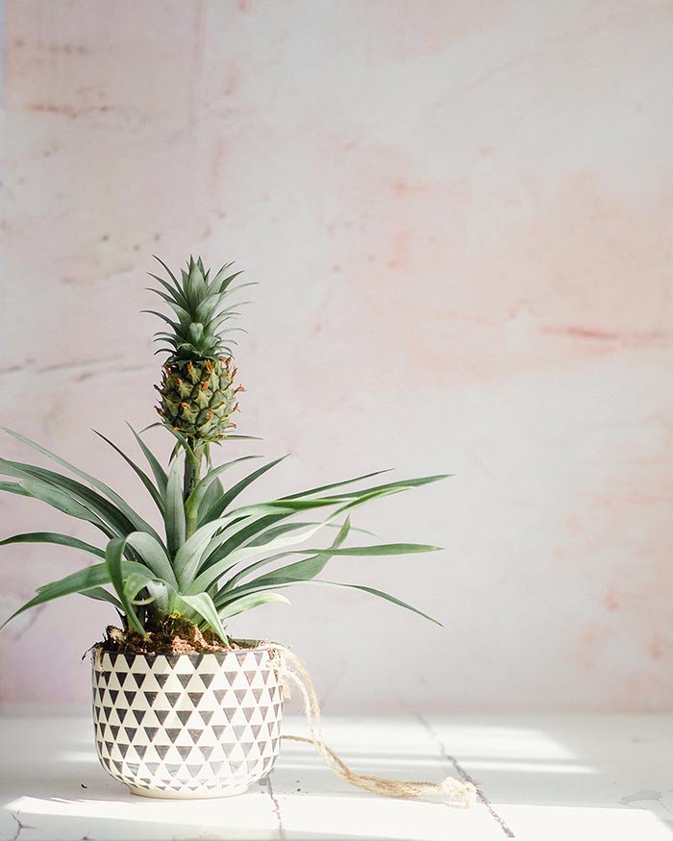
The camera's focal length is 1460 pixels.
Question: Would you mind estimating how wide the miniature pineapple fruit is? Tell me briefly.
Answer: 5.2 cm wide.

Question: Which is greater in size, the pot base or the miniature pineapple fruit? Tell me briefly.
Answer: I think the miniature pineapple fruit.

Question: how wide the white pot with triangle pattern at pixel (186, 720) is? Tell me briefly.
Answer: 12.9 cm or so.

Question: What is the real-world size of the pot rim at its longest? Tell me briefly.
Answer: around 13.7 cm

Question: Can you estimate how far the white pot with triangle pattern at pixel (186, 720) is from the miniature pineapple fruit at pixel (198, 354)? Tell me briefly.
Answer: Straight line: 25.5 cm.

